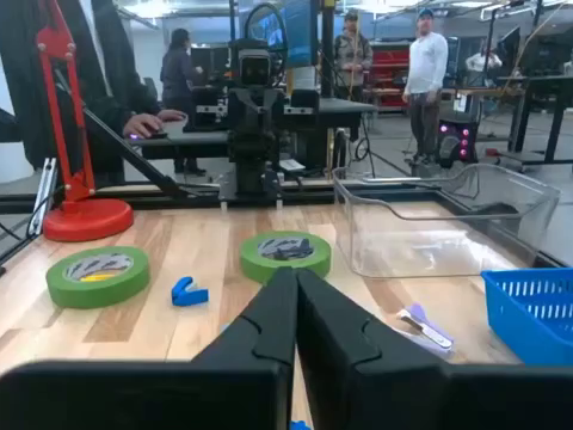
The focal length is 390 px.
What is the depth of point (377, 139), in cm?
507.6
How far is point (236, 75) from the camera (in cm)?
58.0
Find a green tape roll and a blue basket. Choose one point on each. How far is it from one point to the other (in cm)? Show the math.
Green tape roll: at (99, 275), depth ~ 46.9 cm
Blue basket: at (564, 311), depth ~ 38.9 cm
Difference across the image ~ 50.2 cm
Depth difference = 46.9 - 38.9 = 8.0 cm
Distance = sqrt(difference across the image**2 + depth difference**2) = sqrt(50.2**2 + 8.0**2) = 50.8 cm
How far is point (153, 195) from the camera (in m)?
0.80
